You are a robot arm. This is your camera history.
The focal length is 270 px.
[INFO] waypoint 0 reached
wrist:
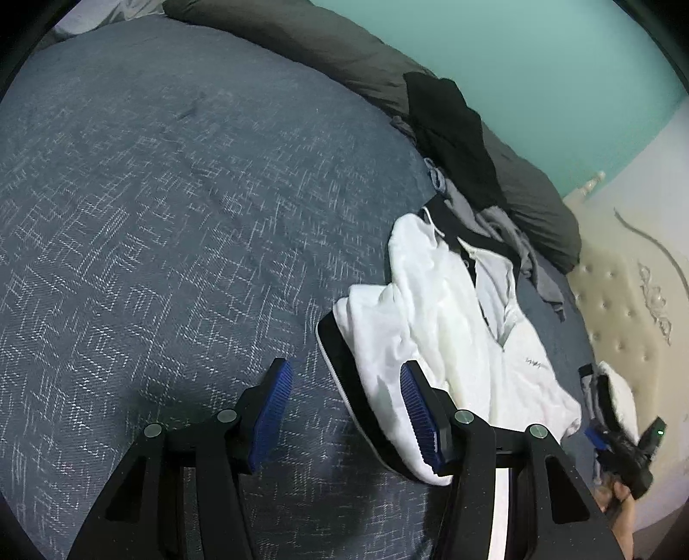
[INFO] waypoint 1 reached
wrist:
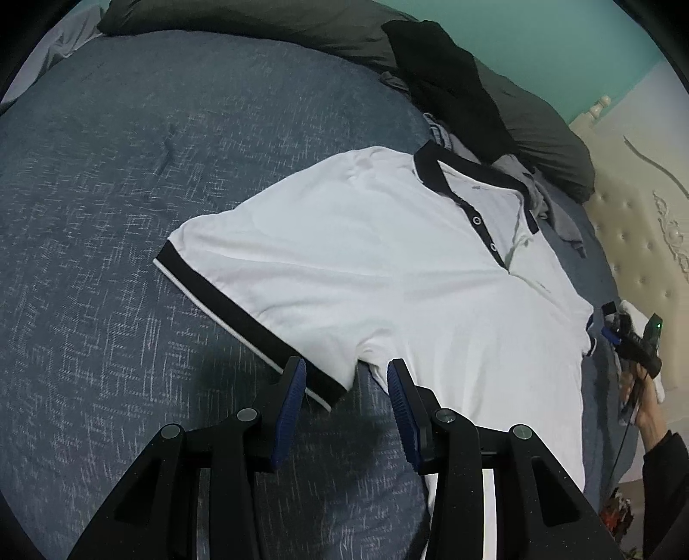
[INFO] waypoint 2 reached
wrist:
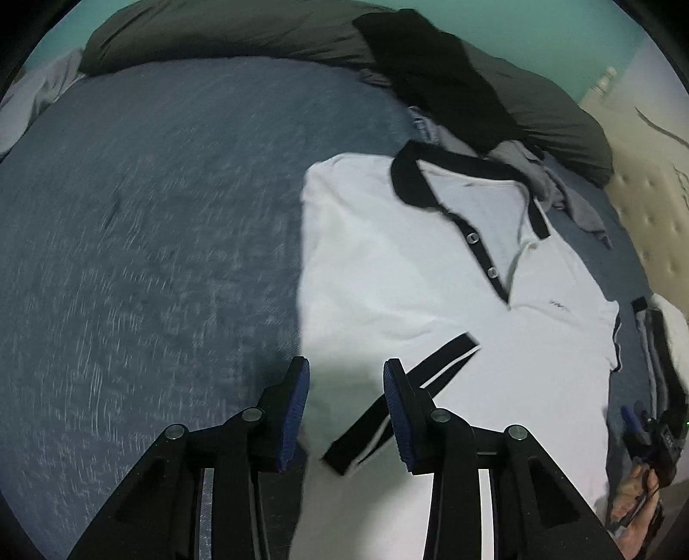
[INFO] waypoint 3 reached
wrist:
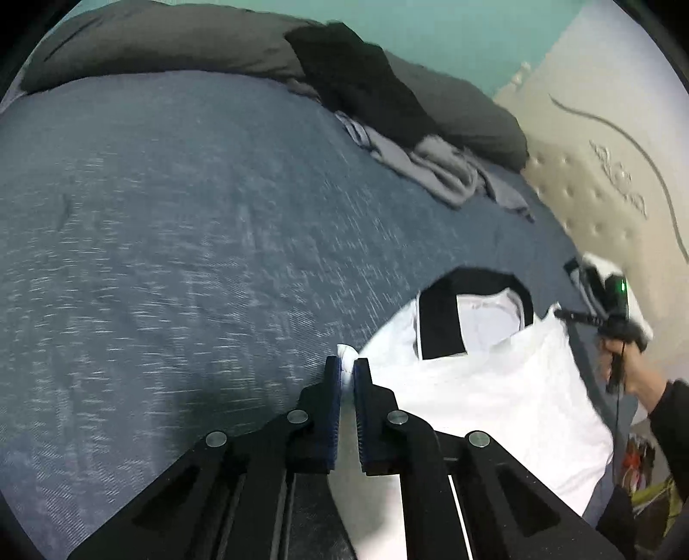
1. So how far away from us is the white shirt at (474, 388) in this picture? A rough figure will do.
That's 18 cm.
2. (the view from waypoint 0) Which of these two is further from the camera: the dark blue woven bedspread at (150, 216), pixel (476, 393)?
I'd go with pixel (476, 393).
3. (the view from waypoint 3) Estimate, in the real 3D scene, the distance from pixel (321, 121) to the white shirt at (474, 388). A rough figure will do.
They're about 45 cm apart.
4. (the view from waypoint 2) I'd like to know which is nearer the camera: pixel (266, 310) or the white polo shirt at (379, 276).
That's pixel (266, 310).
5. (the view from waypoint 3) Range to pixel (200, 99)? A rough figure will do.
About 28 cm.
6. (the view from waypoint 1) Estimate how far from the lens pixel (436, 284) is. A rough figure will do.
Looks like 25 cm.
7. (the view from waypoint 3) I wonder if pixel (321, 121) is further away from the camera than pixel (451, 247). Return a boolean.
true
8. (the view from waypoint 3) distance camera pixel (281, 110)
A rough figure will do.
Maybe 35 cm.
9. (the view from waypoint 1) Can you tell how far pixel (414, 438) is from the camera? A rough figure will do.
Looks like 7 cm.
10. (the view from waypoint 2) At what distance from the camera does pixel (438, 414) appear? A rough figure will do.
Somewhere near 8 cm.
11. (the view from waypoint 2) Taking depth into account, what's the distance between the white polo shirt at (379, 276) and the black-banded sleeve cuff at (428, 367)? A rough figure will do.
9 cm or so.
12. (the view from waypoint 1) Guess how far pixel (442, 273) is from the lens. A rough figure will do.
It's 26 cm away.
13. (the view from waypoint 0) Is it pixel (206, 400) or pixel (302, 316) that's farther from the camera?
That would be pixel (302, 316).
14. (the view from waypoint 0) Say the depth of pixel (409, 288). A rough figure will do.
21 cm.
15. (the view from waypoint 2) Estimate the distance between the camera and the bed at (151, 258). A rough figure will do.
19 cm from the camera.
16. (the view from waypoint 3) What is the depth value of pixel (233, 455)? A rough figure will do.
Looks like 6 cm.
